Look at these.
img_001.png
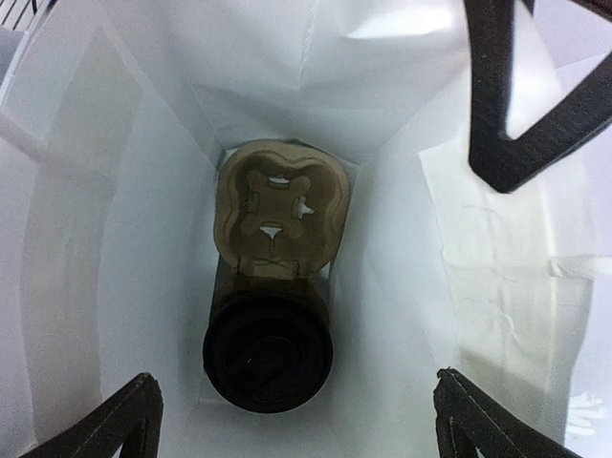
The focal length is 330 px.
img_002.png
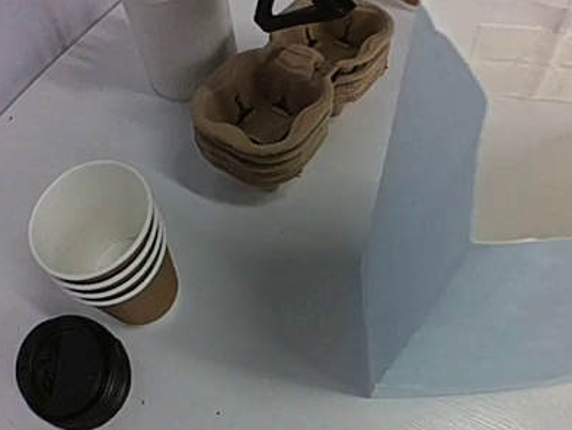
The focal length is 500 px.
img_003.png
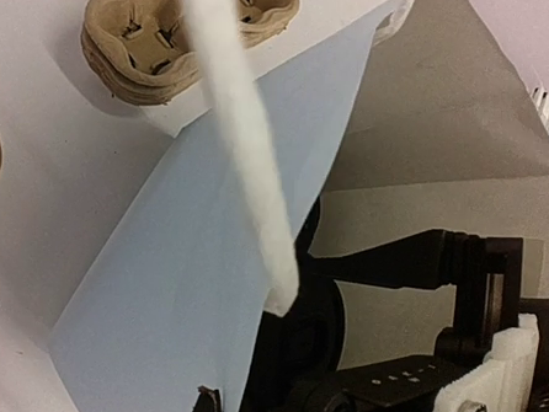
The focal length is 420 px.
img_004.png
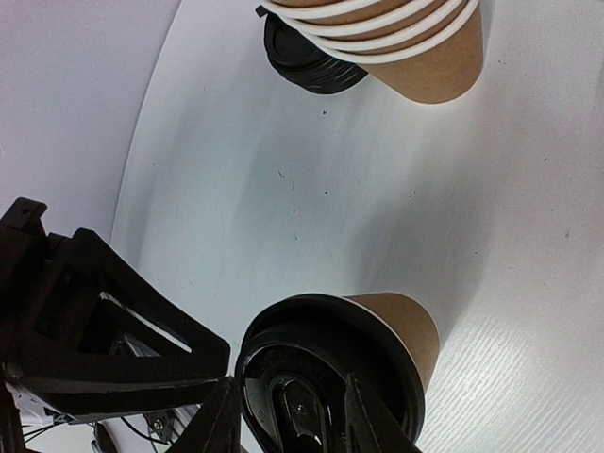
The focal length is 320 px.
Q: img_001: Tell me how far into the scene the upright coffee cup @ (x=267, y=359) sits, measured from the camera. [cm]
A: The upright coffee cup @ (x=267, y=359) lies at roughly 21.6 cm from the camera.
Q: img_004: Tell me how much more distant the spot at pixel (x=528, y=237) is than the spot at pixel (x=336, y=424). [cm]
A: Behind the spot at pixel (x=336, y=424), at a greater camera distance, sits the spot at pixel (x=528, y=237), by 4.4 cm.
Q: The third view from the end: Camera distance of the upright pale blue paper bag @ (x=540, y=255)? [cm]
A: The distance between the lens and the upright pale blue paper bag @ (x=540, y=255) is 13.8 cm.
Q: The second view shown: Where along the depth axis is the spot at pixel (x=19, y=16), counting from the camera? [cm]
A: The spot at pixel (x=19, y=16) appears at a camera distance of 52.3 cm.
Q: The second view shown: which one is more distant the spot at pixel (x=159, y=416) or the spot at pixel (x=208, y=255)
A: Of the spot at pixel (x=159, y=416) and the spot at pixel (x=208, y=255), the one farther from the camera is the spot at pixel (x=208, y=255).
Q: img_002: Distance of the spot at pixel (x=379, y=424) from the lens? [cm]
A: In camera coordinates, the spot at pixel (x=379, y=424) has a depth of 34.8 cm.
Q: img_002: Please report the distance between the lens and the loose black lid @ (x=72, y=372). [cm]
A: The depth of the loose black lid @ (x=72, y=372) is 33.9 cm.
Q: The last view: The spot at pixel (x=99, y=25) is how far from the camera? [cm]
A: The spot at pixel (x=99, y=25) has a depth from the camera of 33.3 cm.
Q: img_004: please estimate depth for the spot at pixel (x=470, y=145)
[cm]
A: The spot at pixel (x=470, y=145) sits 17.2 cm from the camera.
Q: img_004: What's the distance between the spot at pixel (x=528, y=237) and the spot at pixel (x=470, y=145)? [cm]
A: Between the spot at pixel (x=528, y=237) and the spot at pixel (x=470, y=145), the distance is 6.4 cm.
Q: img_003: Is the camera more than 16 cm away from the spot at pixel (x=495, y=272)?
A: Nope.
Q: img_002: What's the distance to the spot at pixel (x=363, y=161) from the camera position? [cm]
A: The spot at pixel (x=363, y=161) sits 46.9 cm from the camera.
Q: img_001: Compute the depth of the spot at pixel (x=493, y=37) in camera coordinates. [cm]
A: The picture puts the spot at pixel (x=493, y=37) at a depth of 6.1 cm.
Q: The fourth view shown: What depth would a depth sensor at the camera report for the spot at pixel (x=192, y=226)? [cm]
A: From where the picture was taken, the spot at pixel (x=192, y=226) is about 33.9 cm away.
